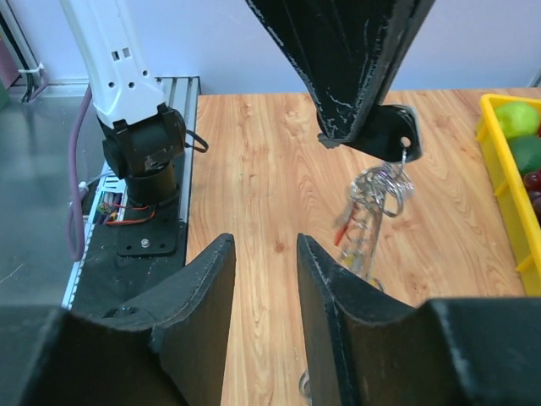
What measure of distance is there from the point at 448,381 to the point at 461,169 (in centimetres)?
60.0

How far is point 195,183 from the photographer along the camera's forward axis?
1.721 feet

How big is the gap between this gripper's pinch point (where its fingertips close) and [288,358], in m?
0.262

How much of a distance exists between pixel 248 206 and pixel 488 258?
1.028ft

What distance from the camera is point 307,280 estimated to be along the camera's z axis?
12.0cm

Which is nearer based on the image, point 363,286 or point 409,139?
point 363,286

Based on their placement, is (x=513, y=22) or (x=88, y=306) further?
(x=513, y=22)

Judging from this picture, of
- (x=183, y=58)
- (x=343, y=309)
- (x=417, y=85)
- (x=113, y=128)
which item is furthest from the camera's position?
(x=417, y=85)

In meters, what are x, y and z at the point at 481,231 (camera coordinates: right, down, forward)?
(0.281, 0.038, 0.482)

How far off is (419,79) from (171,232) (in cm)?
58.9

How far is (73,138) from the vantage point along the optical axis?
0.361 m

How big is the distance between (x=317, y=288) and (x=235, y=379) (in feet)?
0.985

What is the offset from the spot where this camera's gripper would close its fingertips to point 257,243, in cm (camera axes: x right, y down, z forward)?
(-1.0, 3.3, 31.0)

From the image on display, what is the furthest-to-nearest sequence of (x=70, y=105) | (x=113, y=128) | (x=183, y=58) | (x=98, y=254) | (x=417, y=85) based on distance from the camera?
(x=417, y=85) > (x=183, y=58) > (x=70, y=105) > (x=98, y=254) > (x=113, y=128)

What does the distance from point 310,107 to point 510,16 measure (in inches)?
15.96

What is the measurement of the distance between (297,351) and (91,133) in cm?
47.0

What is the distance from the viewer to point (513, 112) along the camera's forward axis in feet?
1.806

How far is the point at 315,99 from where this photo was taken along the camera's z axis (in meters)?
0.151

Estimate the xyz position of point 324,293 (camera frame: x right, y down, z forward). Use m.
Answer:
(0.013, 0.022, 0.088)

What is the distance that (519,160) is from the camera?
50.3 centimetres

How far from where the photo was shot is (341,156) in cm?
57.0

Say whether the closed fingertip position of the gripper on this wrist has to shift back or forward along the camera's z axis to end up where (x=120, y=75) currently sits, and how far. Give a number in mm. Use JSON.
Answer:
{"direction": "forward", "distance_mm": 189}

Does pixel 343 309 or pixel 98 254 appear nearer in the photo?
pixel 343 309

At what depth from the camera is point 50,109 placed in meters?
0.623

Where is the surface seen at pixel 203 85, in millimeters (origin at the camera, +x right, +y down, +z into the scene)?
(-135, -235, 725)

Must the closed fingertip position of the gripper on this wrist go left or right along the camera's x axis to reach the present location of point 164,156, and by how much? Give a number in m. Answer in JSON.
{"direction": "left", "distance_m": 0.112}

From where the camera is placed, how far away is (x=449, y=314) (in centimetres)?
3.4
